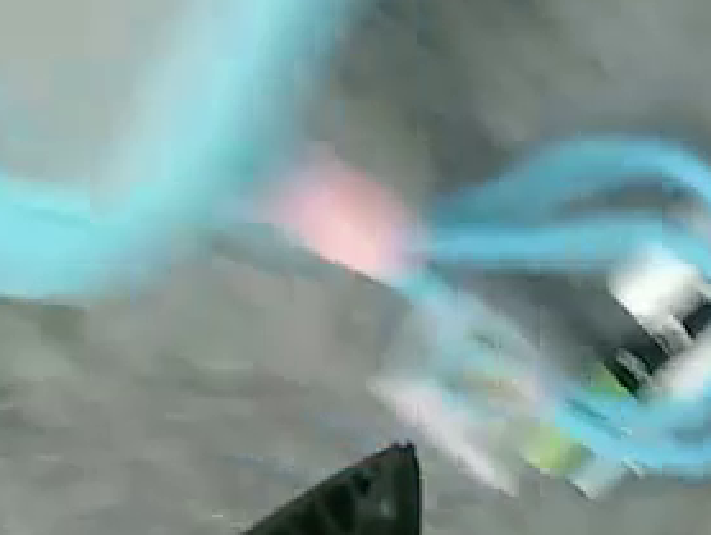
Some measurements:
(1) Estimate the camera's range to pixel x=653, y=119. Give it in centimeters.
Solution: about 22.6 centimeters
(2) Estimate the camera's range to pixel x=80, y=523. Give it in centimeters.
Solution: about 25.9 centimeters
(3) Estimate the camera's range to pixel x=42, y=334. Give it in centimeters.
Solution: about 25.0 centimeters
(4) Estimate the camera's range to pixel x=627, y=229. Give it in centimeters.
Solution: about 22.9 centimeters
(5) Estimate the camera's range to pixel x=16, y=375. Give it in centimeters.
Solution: about 25.2 centimeters
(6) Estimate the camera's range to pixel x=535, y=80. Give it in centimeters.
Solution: about 22.7 centimeters
